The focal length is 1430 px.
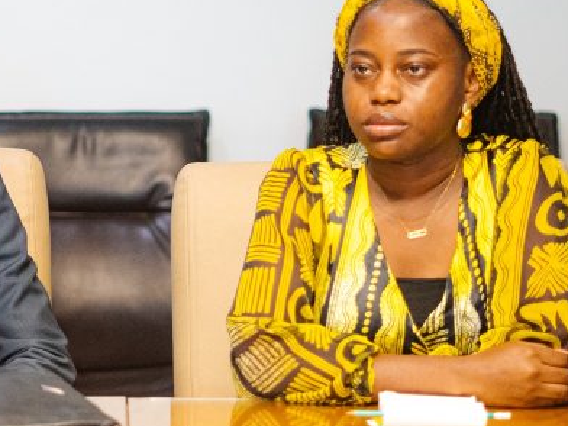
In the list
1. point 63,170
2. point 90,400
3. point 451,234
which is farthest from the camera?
point 63,170

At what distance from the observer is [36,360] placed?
2335mm

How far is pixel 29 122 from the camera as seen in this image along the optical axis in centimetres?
340

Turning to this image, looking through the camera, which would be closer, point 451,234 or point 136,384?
point 451,234

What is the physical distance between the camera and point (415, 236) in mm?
2267

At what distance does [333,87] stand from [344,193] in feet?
0.97

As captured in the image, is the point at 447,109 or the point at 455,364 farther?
the point at 447,109

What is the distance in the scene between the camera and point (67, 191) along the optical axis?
3384 mm

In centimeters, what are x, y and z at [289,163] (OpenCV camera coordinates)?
(1, -8, 231)

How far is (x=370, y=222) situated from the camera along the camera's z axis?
7.40ft

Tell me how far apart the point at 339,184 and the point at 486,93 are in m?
0.32

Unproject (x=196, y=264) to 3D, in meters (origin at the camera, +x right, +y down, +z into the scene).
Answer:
(-0.14, 0.08, 2.28)

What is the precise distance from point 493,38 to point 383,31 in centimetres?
20

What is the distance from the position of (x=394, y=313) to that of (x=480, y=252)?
168mm

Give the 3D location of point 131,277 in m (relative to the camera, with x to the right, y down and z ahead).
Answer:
(-0.36, 0.15, 3.37)

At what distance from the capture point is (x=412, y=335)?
2154 mm

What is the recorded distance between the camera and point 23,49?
3.84m

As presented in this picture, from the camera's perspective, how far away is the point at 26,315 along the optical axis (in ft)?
7.84

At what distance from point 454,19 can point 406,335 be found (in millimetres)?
525

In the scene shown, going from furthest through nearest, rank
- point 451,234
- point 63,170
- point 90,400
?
point 63,170, point 451,234, point 90,400

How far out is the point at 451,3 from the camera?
2317mm

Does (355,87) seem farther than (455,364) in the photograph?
Yes

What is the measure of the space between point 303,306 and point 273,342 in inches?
7.3
